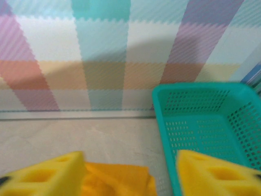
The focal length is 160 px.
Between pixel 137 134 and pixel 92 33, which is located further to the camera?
pixel 137 134

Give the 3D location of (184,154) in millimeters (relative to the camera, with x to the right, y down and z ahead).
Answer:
(29, 29, 83)

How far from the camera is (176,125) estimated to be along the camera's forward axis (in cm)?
43.7

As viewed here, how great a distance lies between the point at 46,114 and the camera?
17.36 inches

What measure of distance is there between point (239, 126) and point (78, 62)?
0.43m

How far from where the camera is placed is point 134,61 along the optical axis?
0.33 metres

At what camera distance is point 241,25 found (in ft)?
0.94

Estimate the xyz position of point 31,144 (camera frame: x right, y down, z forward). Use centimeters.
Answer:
(-23.2, 11.0, 37.8)

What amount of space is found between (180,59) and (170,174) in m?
0.23

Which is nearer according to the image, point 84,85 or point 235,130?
point 84,85

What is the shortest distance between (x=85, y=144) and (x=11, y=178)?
0.34 metres

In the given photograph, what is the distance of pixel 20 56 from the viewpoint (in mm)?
301

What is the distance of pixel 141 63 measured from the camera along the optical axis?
1.107 feet

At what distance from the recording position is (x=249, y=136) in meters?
0.39

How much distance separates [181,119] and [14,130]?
0.44 m

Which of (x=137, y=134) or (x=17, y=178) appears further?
(x=137, y=134)

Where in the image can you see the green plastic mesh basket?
[204,123]

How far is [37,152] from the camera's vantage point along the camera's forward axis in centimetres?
36.9
